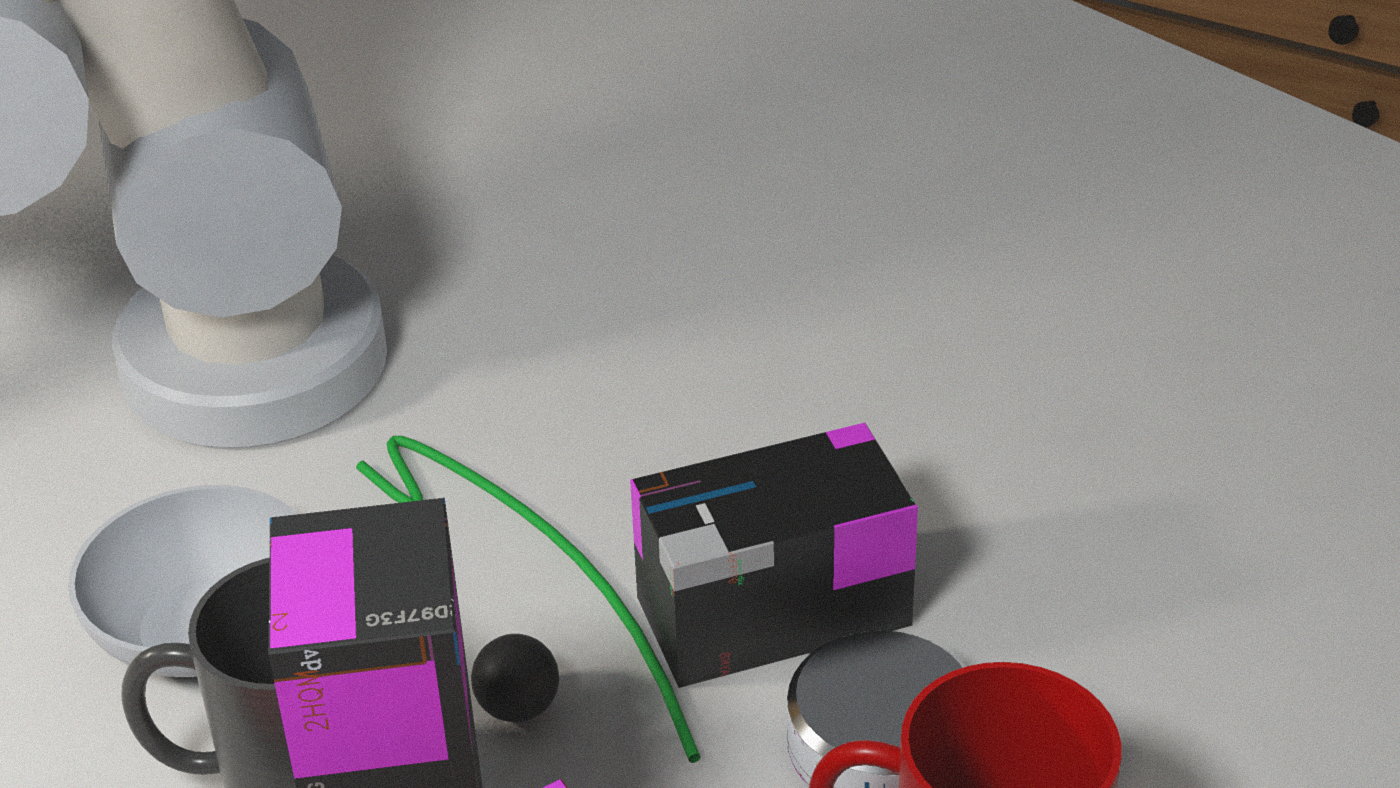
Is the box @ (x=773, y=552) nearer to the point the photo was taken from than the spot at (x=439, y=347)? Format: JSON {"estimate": true}
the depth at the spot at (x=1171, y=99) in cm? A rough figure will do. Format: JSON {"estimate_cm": 142}
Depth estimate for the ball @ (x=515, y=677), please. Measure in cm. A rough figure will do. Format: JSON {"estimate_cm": 100}
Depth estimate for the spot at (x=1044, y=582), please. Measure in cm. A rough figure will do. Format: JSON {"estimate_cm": 108}
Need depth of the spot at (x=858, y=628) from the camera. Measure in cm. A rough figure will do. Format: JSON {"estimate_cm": 105}
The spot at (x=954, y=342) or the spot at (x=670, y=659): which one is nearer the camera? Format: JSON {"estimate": "spot at (x=670, y=659)"}
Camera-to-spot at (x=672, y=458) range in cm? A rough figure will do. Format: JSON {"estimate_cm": 116}
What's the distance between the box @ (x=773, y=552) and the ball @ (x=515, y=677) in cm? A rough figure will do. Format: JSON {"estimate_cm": 13}
